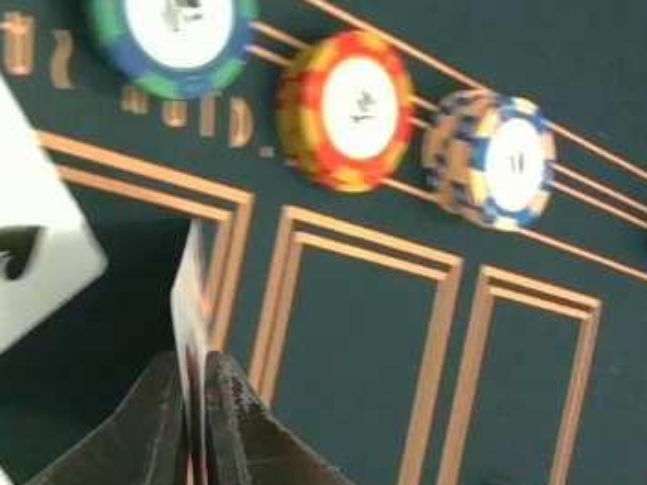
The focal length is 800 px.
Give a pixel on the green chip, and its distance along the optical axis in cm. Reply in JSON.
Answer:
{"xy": [171, 4], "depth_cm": 16.9}

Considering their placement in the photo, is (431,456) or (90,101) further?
(431,456)

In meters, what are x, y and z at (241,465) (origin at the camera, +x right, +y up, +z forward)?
(-0.010, -0.026, 0.091)

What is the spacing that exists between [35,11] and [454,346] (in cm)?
17.3

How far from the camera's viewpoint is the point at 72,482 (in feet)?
0.271

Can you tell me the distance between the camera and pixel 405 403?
0.849 ft

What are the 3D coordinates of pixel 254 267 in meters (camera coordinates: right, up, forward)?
(-0.019, -0.007, 0.212)

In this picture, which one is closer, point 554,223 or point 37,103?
point 37,103

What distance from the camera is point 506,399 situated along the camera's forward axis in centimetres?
29.8

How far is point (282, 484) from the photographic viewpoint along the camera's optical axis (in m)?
0.085

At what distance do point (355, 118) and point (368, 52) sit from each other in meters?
0.018

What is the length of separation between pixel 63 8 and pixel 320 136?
0.234ft

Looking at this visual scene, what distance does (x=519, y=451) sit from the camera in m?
0.307

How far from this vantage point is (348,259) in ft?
0.773

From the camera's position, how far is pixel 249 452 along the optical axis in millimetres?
95

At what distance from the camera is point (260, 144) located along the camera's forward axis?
210mm

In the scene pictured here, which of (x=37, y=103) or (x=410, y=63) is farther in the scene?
(x=410, y=63)

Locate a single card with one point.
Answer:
(197,305)

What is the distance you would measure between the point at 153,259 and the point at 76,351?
2.9 cm
